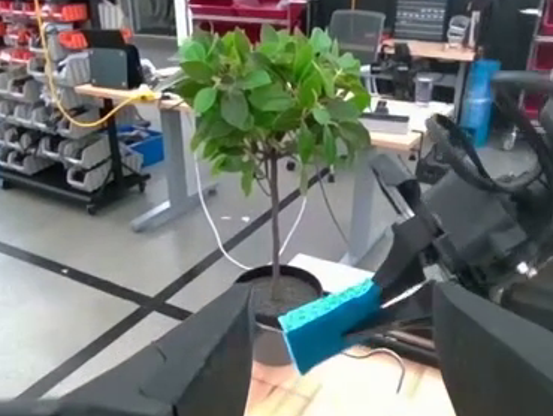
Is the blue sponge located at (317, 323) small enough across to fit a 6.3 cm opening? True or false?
True.
